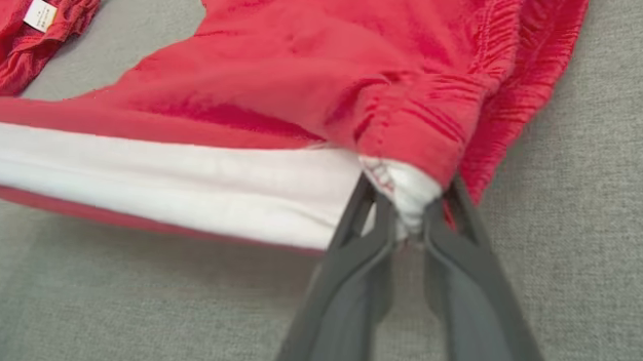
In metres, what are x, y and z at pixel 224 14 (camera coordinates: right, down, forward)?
(-0.054, -0.093, 0.285)

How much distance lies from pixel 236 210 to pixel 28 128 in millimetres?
118

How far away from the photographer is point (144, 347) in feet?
0.793

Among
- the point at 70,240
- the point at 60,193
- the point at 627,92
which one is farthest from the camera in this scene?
the point at 70,240

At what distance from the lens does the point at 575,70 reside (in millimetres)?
187

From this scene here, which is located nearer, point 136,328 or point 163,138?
point 163,138

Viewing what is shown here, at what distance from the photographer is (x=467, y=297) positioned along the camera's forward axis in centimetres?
7.0

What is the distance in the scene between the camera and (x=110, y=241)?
11.33 inches

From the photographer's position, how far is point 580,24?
0.618ft

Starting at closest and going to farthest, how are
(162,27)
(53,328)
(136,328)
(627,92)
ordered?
(627,92) < (136,328) < (53,328) < (162,27)

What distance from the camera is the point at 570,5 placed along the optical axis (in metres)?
0.191

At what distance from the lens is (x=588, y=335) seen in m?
0.146

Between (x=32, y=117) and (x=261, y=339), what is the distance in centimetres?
13.1

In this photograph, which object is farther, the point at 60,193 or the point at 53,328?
the point at 53,328

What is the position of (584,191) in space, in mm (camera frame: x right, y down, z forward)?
(89, 4, 163)

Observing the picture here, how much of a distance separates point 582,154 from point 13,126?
224 millimetres

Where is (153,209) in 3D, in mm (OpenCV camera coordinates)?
(-53, 9, 173)

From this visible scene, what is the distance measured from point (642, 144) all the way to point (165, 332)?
0.207 m

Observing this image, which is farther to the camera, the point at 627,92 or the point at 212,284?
the point at 212,284

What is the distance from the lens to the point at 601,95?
6.93 inches

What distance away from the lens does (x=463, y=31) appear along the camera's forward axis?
0.185m

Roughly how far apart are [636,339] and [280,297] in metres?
0.127

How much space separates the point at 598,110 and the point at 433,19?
7.0 cm
